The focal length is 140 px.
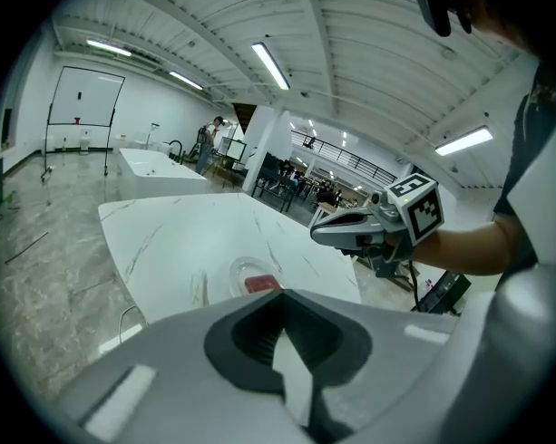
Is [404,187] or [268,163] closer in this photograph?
[404,187]

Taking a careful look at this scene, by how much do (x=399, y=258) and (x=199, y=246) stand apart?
389 millimetres

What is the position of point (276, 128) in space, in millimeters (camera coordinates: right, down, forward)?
(-60, -2730, 3486)

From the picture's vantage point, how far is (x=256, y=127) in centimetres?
383.3

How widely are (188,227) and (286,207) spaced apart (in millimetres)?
3566

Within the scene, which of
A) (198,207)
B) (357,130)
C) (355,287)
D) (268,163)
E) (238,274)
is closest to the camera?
(238,274)

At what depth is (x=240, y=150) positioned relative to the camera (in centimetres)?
309.7

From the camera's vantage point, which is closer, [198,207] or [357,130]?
[198,207]

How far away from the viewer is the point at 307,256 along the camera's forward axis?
18.46 inches

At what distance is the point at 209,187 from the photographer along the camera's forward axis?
3.124m

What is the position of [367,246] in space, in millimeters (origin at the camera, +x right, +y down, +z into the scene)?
(126, 34, 170)

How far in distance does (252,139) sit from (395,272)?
15.691ft

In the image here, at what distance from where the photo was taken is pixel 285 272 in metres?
0.347

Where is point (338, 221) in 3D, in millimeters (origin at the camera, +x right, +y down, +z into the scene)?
(111, -1, 237)

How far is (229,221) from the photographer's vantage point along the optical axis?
0.462 metres

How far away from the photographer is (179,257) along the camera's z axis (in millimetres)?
239

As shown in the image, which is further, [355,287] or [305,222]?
[305,222]

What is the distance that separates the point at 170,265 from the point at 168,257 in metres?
0.020

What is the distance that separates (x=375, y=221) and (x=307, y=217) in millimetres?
3901

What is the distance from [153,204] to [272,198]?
390.9cm

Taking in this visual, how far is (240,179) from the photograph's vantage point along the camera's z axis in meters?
4.353

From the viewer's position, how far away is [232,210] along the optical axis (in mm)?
557

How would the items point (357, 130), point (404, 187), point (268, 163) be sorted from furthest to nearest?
point (268, 163) > point (357, 130) > point (404, 187)
